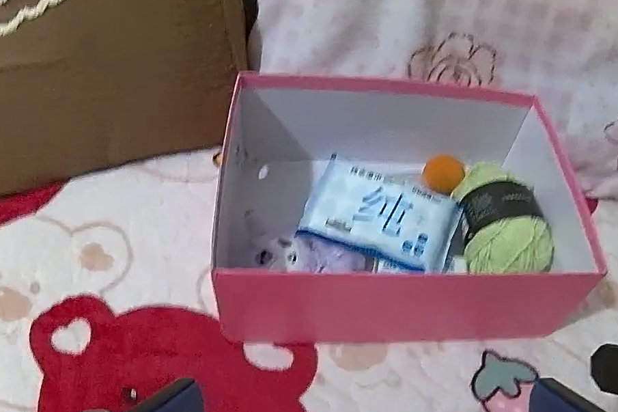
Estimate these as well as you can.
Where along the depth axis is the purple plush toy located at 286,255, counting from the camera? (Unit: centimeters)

40.0 cm

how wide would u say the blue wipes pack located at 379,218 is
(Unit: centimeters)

7.3 cm

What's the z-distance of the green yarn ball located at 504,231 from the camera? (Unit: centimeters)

40.6 cm

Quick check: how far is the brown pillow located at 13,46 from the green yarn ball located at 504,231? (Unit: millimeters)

472 mm

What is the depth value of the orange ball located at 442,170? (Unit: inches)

18.3 in

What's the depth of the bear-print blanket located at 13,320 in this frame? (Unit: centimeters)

36.6 cm

